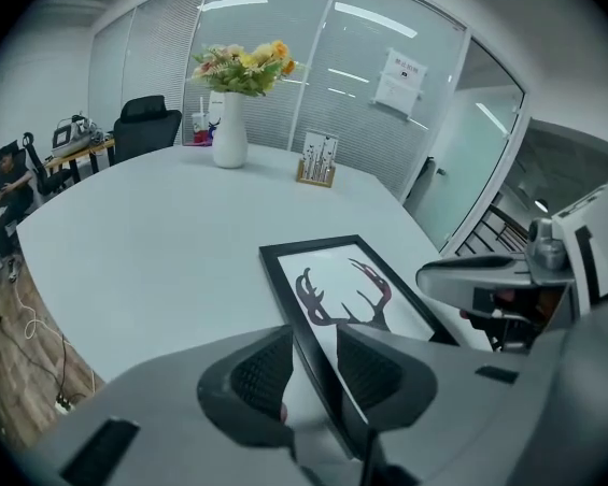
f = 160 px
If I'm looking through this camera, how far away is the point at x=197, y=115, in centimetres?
55.7 centimetres from the camera.
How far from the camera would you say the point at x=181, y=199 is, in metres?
Maybe 0.255 metres.
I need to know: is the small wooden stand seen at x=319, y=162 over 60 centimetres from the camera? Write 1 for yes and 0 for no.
0
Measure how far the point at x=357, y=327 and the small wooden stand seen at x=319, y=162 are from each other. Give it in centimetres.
Around 42.8 centimetres, point to point.
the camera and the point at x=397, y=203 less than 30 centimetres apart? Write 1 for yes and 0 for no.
0
